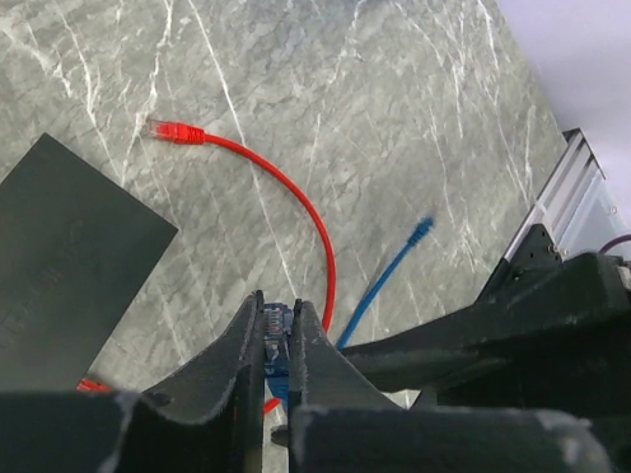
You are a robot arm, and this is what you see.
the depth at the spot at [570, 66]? Approximately 66.7 cm.
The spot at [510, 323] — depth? Approximately 16.4 cm.
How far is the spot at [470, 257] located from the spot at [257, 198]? Approximately 26.7 cm.
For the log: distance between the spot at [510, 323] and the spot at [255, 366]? Approximately 10.5 cm.
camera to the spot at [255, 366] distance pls Approximately 9.2 cm.
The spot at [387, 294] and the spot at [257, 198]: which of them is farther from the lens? The spot at [387, 294].
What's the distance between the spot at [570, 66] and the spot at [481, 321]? Approximately 62.3 cm.
